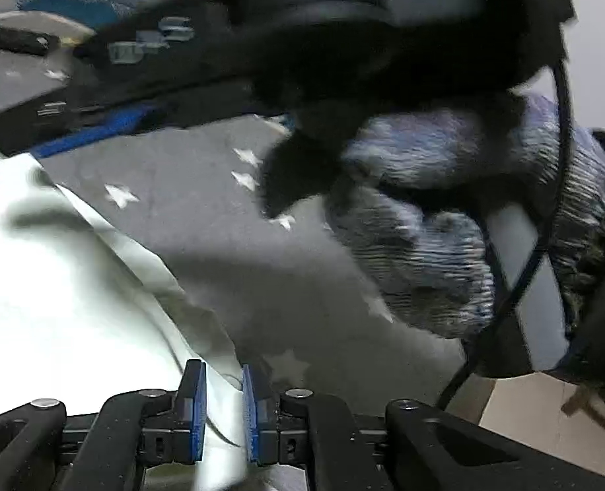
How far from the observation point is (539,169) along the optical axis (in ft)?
0.49

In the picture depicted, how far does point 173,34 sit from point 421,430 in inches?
4.06

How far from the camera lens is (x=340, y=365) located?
247mm

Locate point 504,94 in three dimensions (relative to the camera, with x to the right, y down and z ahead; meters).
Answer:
(0.069, -0.050, 0.149)

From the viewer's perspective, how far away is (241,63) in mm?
119

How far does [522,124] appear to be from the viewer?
0.476 ft

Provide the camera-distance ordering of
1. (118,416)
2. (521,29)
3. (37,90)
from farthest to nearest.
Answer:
(37,90)
(521,29)
(118,416)

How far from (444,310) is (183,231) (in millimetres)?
177

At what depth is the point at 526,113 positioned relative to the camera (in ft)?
0.48

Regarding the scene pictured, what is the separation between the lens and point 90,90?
4.68 inches

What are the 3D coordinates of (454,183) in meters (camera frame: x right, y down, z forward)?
(0.047, -0.019, 0.146)

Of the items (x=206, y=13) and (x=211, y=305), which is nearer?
(x=206, y=13)

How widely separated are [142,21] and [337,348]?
19.4 cm

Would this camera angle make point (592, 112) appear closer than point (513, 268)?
No

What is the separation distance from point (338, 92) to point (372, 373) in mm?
158

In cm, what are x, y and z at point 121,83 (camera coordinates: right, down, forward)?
(-4.6, -4.2, 11.6)

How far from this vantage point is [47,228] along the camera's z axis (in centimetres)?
20.0

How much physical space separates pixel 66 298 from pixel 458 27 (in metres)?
0.17

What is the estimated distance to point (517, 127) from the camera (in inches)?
5.69

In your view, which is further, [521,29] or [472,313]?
[472,313]

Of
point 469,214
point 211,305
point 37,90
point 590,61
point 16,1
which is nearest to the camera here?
point 469,214

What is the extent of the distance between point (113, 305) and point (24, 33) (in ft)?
1.40

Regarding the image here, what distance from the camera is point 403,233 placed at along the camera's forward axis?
0.476ft
